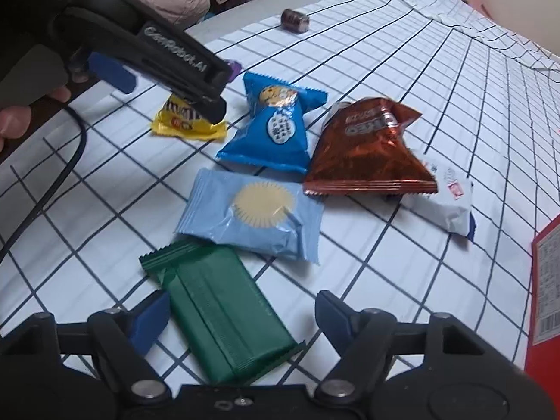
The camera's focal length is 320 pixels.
To make the white packet at (446, 209) bump the pale blue packet at (230, 209) by a sideways shove, should the shove go rightward or leftward, as the camera sees it?
Leftward.
If you covered the right half of this photo with your hand, would most of the white packet at (446, 209) still be visible?
No.
